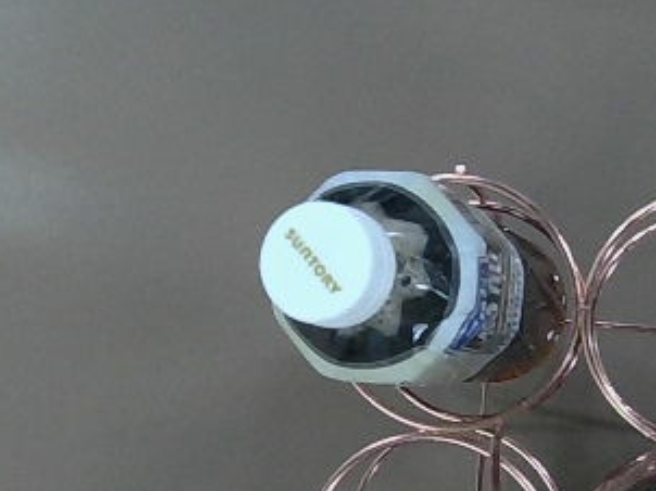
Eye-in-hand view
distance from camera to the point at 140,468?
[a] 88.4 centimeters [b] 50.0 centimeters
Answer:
[b] 50.0 centimeters
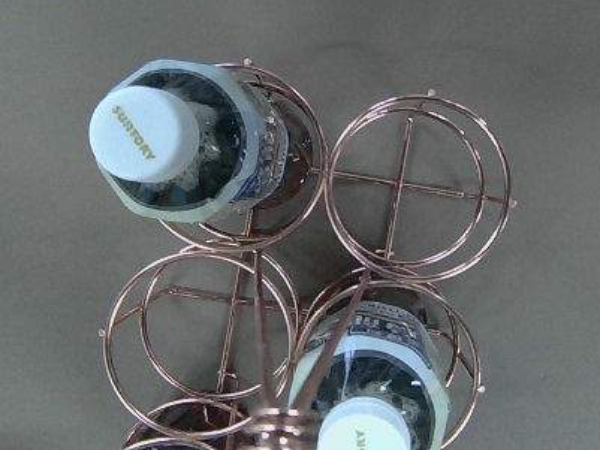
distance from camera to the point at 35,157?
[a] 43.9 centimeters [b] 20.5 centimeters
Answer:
[a] 43.9 centimeters
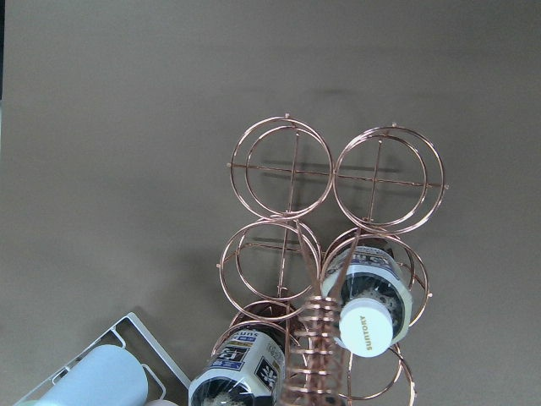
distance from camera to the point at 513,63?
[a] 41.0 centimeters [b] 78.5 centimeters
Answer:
[a] 41.0 centimeters
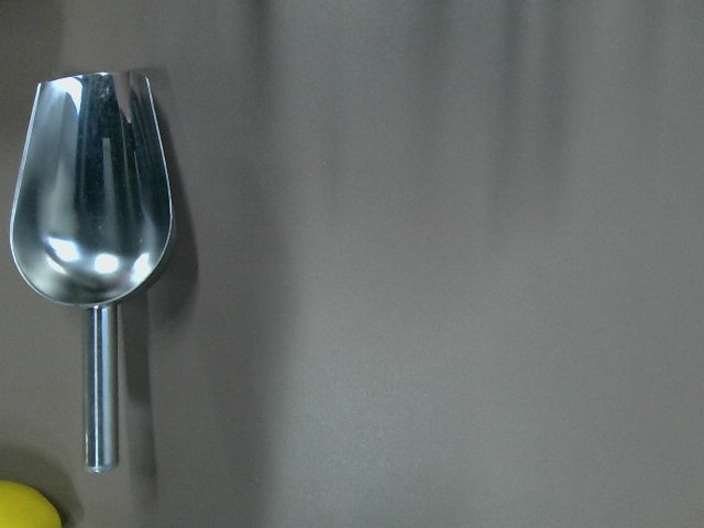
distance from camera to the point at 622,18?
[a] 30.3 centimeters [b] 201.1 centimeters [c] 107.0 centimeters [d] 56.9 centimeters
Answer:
[a] 30.3 centimeters
